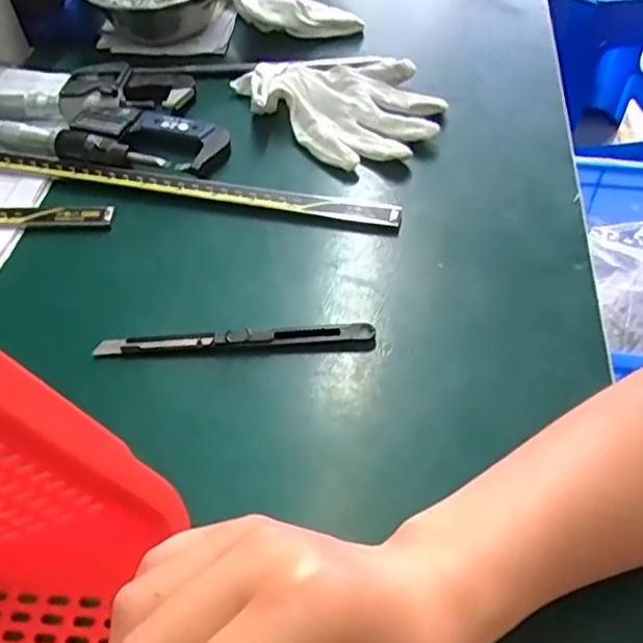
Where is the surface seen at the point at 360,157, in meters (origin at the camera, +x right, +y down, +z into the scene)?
(0.026, -0.109, 0.430)

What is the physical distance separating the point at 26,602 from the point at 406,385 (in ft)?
0.644

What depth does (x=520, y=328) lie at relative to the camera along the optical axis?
351 mm

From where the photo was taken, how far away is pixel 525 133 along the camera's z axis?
430mm

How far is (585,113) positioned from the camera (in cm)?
148.2

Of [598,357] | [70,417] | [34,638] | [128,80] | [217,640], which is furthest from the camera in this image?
[128,80]

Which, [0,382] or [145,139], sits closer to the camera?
[0,382]

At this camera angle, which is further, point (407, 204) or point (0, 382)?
point (407, 204)

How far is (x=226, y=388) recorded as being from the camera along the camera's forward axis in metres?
0.339

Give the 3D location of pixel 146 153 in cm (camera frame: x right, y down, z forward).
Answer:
(-11.8, -11.3, 43.5)

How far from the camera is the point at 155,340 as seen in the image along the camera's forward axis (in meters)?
0.354

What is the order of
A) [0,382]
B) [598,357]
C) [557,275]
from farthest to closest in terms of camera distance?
[557,275], [598,357], [0,382]

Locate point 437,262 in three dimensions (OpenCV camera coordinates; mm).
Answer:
(69, -35, 382)

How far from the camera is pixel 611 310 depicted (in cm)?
69.8

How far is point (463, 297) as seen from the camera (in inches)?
14.47

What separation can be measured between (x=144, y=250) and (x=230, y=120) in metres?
0.137

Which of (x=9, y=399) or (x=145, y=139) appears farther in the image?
(x=145, y=139)

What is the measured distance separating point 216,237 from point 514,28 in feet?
1.002

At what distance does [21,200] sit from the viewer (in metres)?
0.421

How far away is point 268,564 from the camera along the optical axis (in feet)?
0.577

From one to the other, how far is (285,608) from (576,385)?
21.6 cm

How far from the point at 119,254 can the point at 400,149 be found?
19.3cm

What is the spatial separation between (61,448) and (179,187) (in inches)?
9.13
